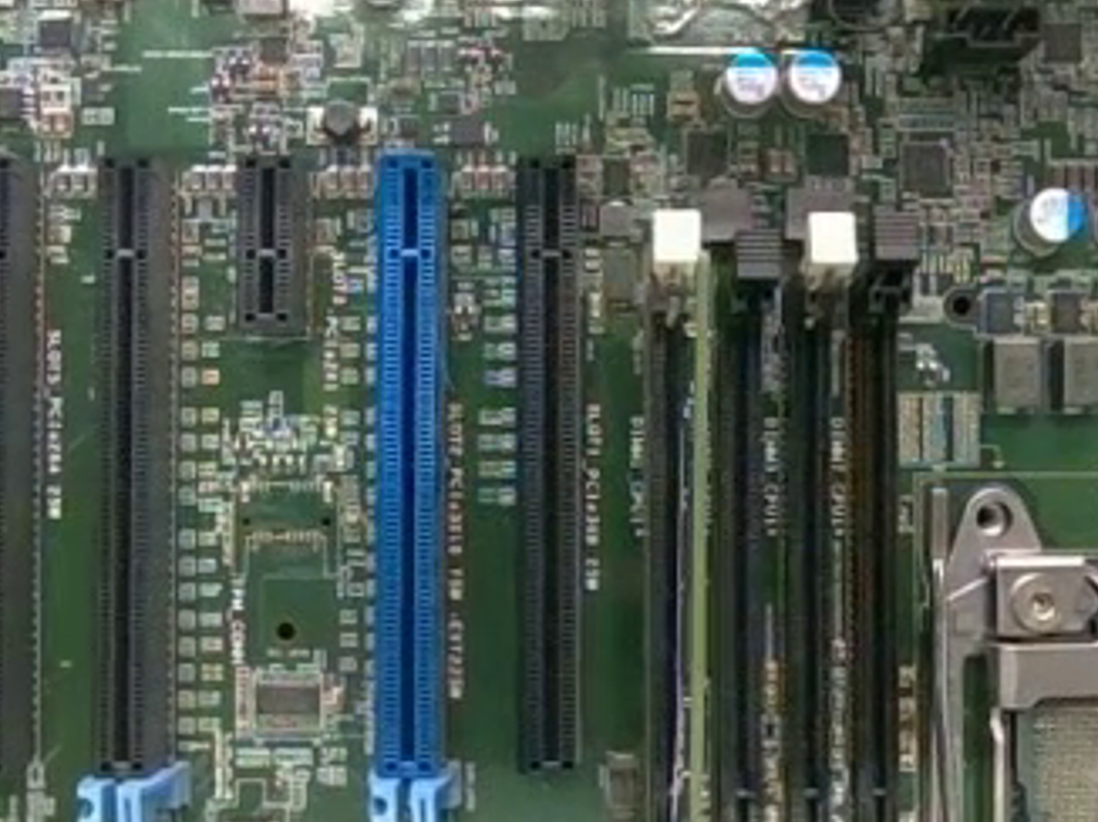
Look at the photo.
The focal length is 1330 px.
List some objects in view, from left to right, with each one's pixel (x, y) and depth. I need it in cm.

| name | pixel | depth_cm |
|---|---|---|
| black expansion slot | [136, 584] | 19.8 |
| black expansion slot | [547, 207] | 20.1 |
| cylindrical capacitor | [1052, 217] | 19.9 |

